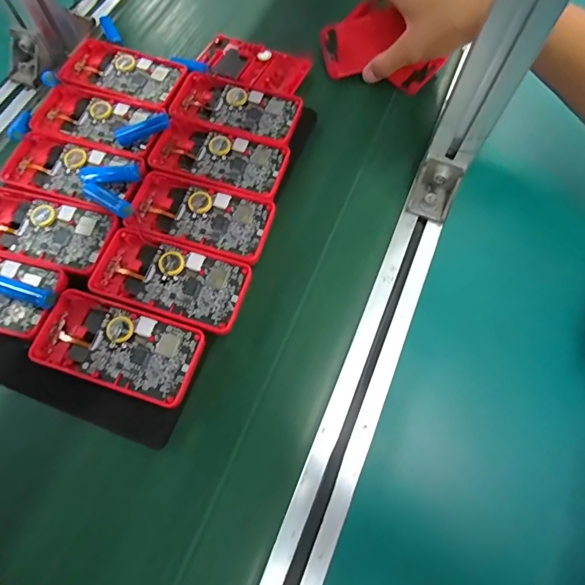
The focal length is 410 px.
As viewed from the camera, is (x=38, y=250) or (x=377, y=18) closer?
(x=38, y=250)

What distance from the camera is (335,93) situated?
0.45 m

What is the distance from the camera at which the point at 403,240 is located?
0.38m

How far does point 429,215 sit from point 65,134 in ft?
1.17

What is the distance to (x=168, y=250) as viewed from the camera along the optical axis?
0.35 metres

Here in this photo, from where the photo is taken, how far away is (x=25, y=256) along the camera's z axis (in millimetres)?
352

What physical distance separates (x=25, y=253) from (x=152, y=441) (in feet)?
0.64

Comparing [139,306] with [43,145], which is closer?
[139,306]

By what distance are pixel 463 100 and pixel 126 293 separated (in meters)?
0.31

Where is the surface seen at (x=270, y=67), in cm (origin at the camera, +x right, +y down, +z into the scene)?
(-2.4, -24.6, 45.3)

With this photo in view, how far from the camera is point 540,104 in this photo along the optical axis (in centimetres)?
37.5

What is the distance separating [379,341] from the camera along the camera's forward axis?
0.34 metres

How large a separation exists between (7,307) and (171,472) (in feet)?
0.62

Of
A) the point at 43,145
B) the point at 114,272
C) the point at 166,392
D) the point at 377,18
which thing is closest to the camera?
the point at 166,392

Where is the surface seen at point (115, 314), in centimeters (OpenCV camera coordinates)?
(-14.1, 1.8, 32.9)

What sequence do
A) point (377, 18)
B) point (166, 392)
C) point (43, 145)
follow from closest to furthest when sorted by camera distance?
point (166, 392) → point (43, 145) → point (377, 18)

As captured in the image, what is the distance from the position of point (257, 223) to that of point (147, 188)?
0.11 metres

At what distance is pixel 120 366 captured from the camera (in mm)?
315

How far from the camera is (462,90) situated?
0.31 meters

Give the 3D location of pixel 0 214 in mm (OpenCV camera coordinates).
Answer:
(-260, -69, 367)

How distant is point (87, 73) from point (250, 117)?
187 mm

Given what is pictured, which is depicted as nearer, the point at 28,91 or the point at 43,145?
the point at 43,145

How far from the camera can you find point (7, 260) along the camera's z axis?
1.147 ft
